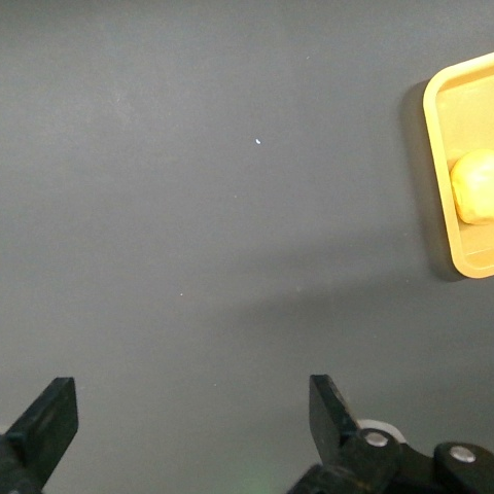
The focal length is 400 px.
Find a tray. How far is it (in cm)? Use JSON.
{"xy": [485, 102], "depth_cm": 48.7}
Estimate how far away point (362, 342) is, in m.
0.557
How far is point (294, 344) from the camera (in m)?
0.559
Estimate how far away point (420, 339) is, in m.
0.555
